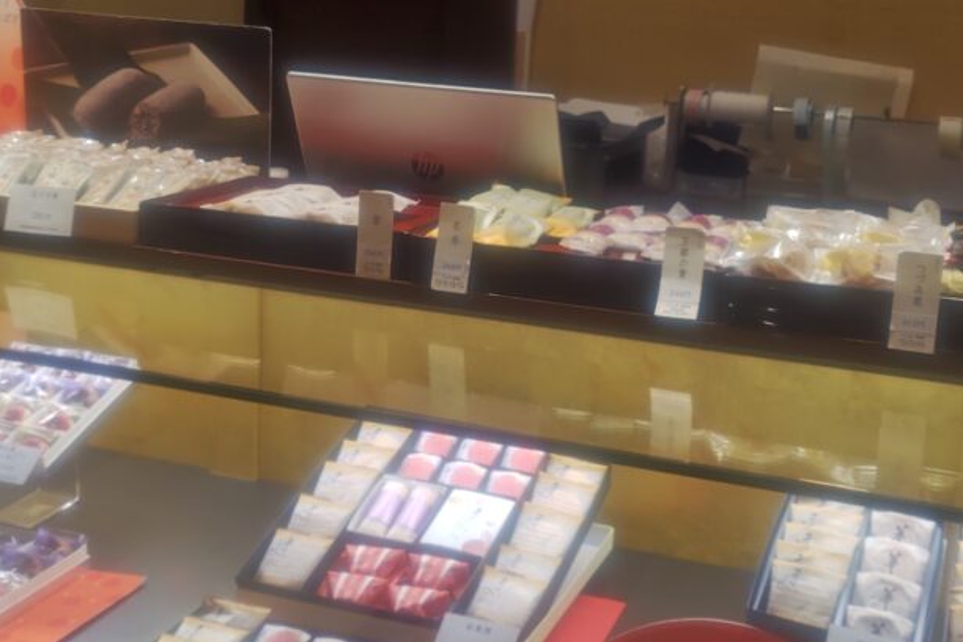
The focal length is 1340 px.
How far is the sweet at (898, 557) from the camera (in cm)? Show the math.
Edge pixels: (860, 549), (929, 566)
Real span ≈ 7.1 cm
Apparent span = √((929 − 860)² + (566 − 549)²) = 71 px
Depth = focal length × real span ÷ apparent span = 1340 × 7.1 ÷ 71 = 134.0 cm
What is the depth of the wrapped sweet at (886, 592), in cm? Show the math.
Edge pixels: (851, 585), (922, 602)
Real span ≈ 7.0 cm
Apparent span = √((922 − 851)² + (602 − 585)²) = 73 px
Depth = focal length × real span ÷ apparent span = 1340 × 7.0 ÷ 73 = 128.5 cm
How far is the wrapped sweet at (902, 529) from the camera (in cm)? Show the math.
Edge pixels: (868, 520), (935, 536)
Real span ≈ 7.0 cm
Apparent span = √((935 − 868)² + (536 − 520)²) = 69 px
Depth = focal length × real span ÷ apparent span = 1340 × 7.0 ÷ 69 = 135.9 cm
